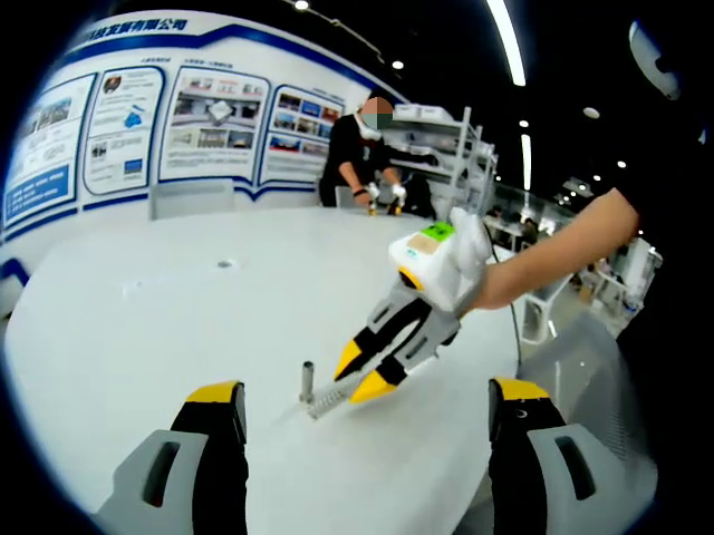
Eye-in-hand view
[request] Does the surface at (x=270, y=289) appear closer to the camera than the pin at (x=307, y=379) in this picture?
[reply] no
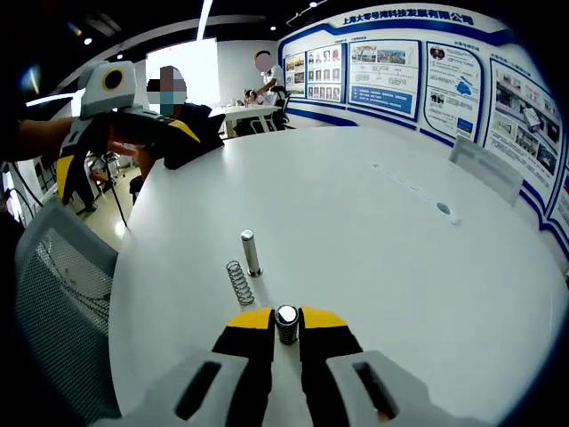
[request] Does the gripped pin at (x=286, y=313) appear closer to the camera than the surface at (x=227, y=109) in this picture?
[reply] yes
